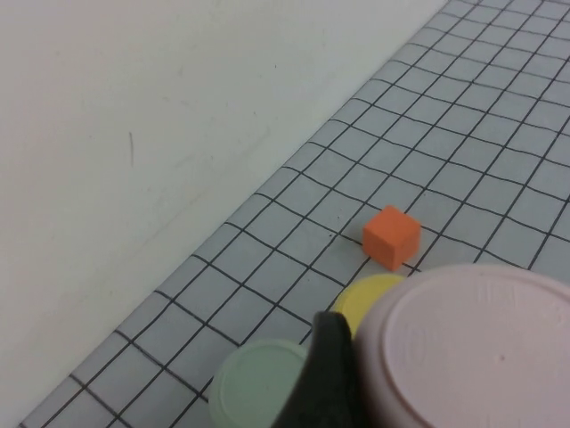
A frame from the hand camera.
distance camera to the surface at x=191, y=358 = 496 mm
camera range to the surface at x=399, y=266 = 521 mm
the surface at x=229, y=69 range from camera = 488 mm
